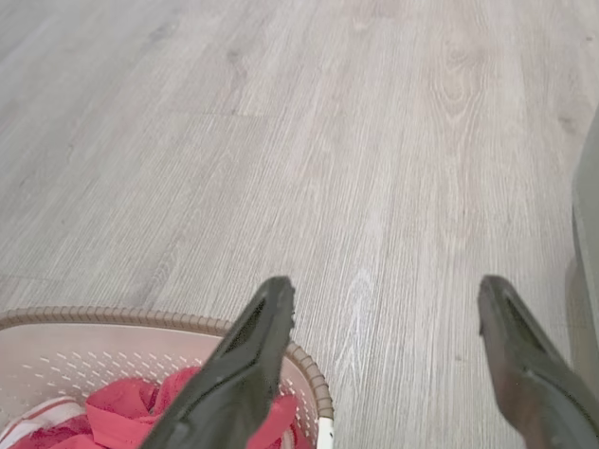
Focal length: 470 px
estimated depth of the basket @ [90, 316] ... 15.1 inches
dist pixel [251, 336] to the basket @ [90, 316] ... 12.8 inches
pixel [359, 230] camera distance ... 22.2 inches
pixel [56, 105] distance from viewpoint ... 32.3 inches
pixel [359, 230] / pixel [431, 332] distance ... 6.1 inches
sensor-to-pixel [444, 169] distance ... 23.7 inches
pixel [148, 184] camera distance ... 26.5 inches
